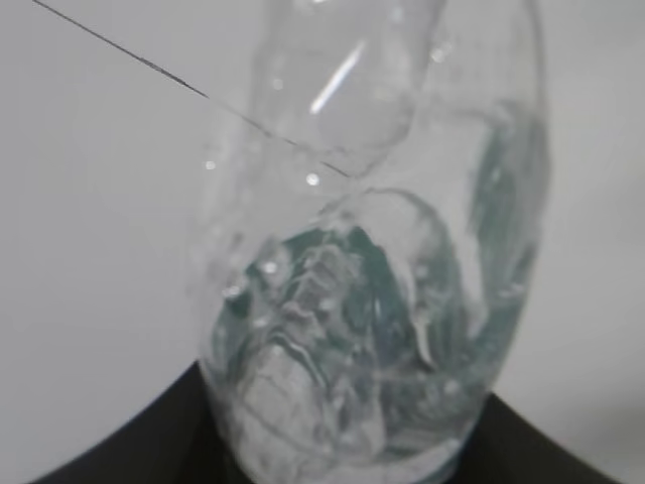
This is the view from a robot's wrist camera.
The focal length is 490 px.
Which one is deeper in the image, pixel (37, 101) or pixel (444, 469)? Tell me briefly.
Of pixel (444, 469) and pixel (37, 101), the camera is farther from pixel (37, 101).
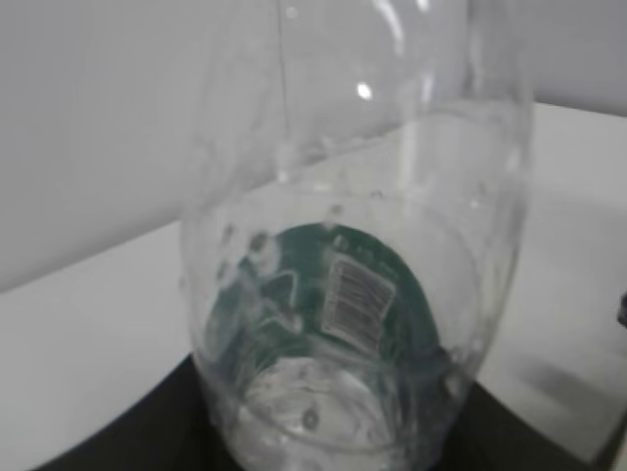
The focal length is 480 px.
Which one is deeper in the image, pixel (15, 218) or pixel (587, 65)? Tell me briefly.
Of pixel (587, 65) and pixel (15, 218), the camera is farther from pixel (587, 65).
